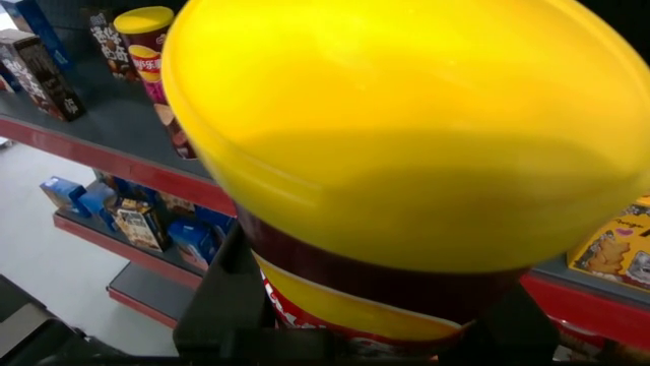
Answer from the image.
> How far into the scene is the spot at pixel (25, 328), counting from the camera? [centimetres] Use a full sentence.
From the viewpoint of this photo, the spot at pixel (25, 328) is 43.8 cm away.
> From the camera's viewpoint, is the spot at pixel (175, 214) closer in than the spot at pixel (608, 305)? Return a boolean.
false
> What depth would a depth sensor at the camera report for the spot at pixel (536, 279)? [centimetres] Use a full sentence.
From where the picture was taken, the spot at pixel (536, 279) is about 35.3 cm away.
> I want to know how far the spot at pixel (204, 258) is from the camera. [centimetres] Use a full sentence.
The spot at pixel (204, 258) is at a depth of 78.3 cm.
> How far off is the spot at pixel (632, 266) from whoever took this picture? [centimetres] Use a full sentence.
From where the picture was taken, the spot at pixel (632, 266) is about 32.5 cm away.
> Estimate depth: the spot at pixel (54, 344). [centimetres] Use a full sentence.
Looking through the camera, the spot at pixel (54, 344) is about 44.7 cm away.
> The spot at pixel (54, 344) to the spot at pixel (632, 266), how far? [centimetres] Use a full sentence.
The segment joining the spot at pixel (54, 344) and the spot at pixel (632, 266) has a length of 68.6 cm.
